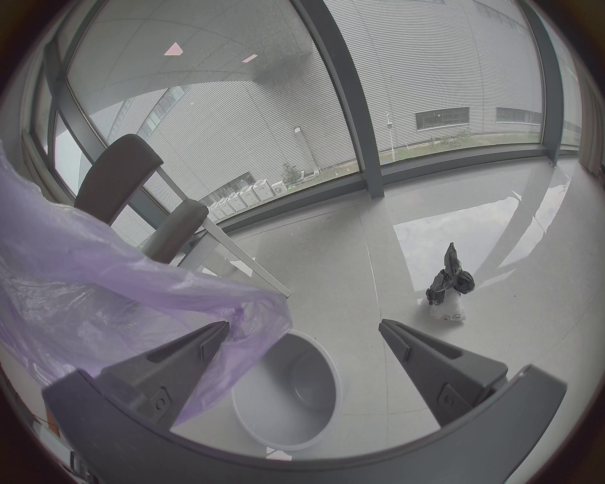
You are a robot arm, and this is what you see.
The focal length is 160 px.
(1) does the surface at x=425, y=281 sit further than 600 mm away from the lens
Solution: no
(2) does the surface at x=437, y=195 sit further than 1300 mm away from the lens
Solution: no
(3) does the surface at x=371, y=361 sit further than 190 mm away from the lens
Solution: yes
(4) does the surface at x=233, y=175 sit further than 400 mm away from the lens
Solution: yes
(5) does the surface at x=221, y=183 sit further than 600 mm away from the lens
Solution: yes
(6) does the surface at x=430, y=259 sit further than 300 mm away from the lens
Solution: yes
